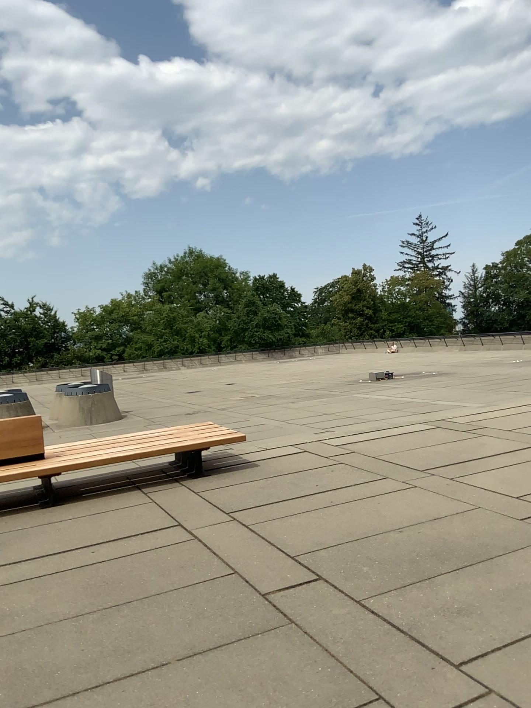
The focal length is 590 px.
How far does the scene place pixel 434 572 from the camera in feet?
11.5

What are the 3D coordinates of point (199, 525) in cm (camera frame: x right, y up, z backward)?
(-53, -137, -464)

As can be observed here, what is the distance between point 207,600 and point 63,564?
1.32 m

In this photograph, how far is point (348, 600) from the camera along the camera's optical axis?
3.22m

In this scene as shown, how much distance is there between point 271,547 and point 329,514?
76 cm

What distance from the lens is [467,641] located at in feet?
8.97

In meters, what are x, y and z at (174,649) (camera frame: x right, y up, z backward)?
(-0.45, -1.45, -2.85)

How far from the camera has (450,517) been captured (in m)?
4.41

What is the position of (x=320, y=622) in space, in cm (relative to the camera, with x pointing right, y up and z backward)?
(28, -138, -300)

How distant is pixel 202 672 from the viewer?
2.65 metres

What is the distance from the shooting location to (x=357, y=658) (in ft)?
8.76

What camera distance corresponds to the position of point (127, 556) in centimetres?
413

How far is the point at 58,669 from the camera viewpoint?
2.75m

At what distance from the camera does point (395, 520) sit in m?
4.43
